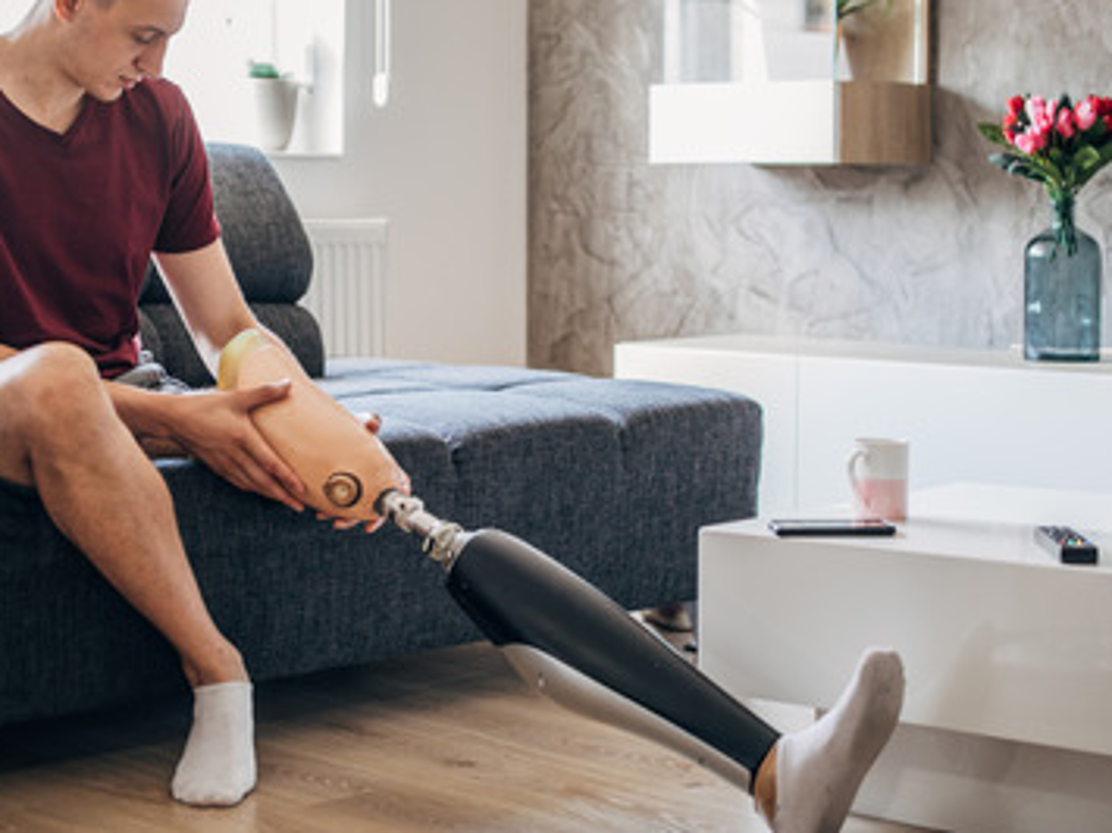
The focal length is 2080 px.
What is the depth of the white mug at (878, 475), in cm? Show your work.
Edge pixels: (878, 437), (878, 521)
Real size ≈ 10.3 cm
Apparent size = 521 − 437 = 84 px
Distance from the camera = focal length × real size ÷ apparent size = 2080 × 10.3 ÷ 84 = 255.0 cm
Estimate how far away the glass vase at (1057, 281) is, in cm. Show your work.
Edge pixels: (1062, 199), (1061, 362)
Real size ≈ 31.1 cm
Apparent size = √((1062 − 1061)² + (362 − 199)²) = 163 px
Distance from the camera = focal length × real size ÷ apparent size = 2080 × 31.1 ÷ 163 = 396.9 cm
